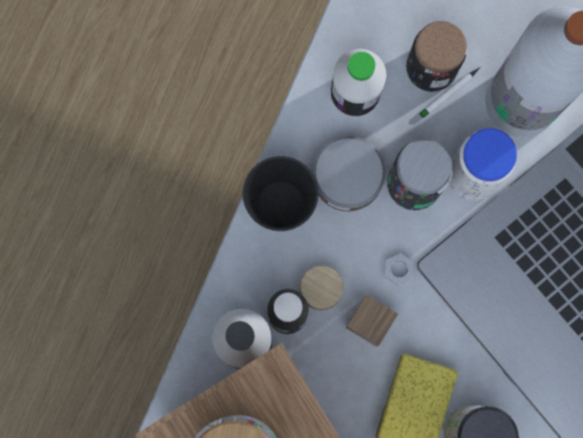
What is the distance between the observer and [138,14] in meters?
2.25

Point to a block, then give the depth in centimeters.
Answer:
(372, 320), 143.2 centimeters

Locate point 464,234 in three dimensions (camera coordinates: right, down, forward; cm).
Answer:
(20.2, 1.9, 147.7)

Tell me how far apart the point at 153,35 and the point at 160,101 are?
12.2cm

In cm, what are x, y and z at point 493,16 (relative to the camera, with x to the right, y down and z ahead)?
(24.4, -24.4, 152.6)

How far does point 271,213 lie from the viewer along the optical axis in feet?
4.88

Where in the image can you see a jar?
(483, 163)

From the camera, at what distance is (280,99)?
7.331ft

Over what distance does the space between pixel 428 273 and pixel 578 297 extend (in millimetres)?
177

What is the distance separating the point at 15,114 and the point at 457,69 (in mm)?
1042

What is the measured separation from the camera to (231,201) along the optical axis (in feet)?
7.25

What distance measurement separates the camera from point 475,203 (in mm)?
1494

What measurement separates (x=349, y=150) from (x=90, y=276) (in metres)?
0.85

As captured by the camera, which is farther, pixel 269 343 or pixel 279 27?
pixel 279 27

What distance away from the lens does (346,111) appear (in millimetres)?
1479

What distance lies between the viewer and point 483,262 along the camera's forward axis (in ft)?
4.83

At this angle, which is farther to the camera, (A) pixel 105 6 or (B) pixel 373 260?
(A) pixel 105 6

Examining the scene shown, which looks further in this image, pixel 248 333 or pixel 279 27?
pixel 279 27

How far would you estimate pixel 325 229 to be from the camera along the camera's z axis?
58.62 inches
